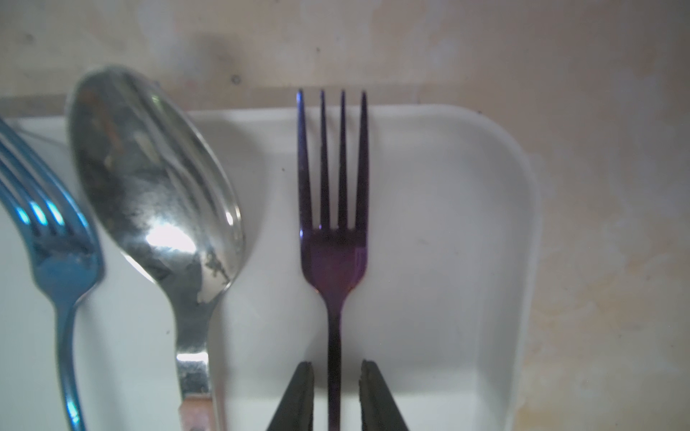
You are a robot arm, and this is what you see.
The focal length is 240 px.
Please say whether the silver spoon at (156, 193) lies to the right of the robot's hand. Write 1 for yes and 0 for no. -> 0
How far apart sideways are the gripper tips and the purple fork, and in what direction (mm)? -> Left: 8 millimeters
How far forward must the end effector still travel before its fingertips draw level with the purple fork (mm)? -> Around 6 millimeters
